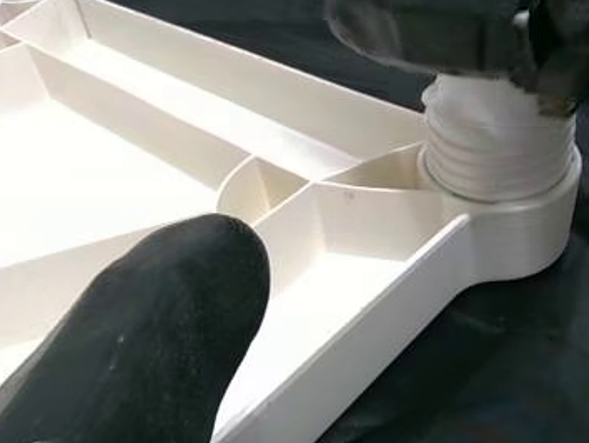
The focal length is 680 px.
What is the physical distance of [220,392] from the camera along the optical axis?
0.284 feet

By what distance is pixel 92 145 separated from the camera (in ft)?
1.126

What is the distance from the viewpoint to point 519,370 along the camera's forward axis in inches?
8.58

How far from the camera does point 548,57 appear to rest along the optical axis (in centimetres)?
16.3

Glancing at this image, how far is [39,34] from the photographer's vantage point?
411 millimetres

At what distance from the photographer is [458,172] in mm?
224

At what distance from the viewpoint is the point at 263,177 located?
0.869 ft

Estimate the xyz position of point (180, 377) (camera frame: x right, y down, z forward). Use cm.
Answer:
(-1.2, 1.6, 7.4)

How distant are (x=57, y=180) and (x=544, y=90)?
0.230 meters

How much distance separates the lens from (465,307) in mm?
241

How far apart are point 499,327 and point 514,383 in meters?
0.024

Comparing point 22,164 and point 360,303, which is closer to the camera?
point 360,303

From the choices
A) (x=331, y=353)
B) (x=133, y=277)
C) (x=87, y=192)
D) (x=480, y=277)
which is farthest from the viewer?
(x=87, y=192)

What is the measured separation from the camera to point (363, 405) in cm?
21.9

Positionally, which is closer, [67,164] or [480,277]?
[480,277]

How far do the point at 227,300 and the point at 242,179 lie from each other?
0.573 feet

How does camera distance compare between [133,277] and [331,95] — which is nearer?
[133,277]

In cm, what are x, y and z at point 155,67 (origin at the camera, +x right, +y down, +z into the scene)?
(-7.6, -8.6, 39.4)

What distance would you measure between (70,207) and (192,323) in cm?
24.3

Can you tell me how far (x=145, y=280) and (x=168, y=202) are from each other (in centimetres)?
22.0

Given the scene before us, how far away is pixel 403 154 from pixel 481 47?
9.0 cm

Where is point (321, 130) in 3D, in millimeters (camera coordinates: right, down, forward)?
(13, -40, 305)

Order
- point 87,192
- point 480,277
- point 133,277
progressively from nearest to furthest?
1. point 133,277
2. point 480,277
3. point 87,192
